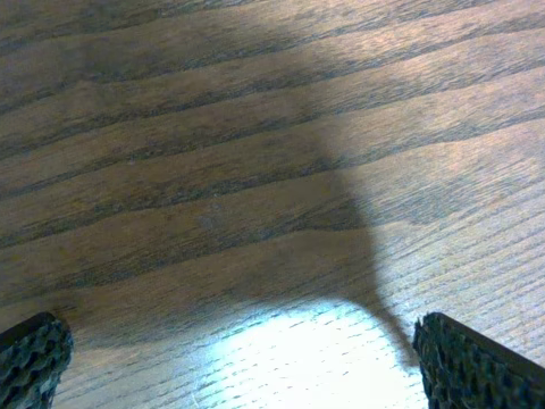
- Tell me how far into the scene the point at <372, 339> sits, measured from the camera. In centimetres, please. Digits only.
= 11.6
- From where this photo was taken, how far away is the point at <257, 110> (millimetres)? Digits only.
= 97
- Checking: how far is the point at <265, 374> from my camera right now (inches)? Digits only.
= 4.3
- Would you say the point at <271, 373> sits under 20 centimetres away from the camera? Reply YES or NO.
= YES
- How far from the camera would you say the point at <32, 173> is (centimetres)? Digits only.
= 8.6
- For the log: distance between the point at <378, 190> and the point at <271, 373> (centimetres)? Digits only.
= 6.2
